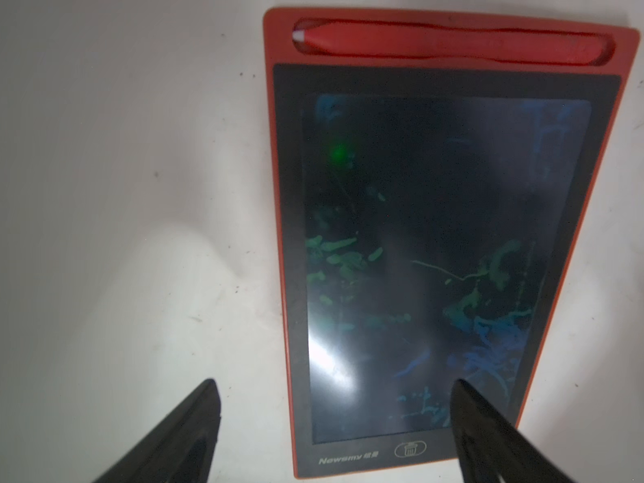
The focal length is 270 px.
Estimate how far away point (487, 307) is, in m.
0.131
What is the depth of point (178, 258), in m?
0.119
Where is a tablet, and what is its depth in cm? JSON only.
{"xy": [436, 161], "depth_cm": 10.1}
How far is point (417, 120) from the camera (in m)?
0.096
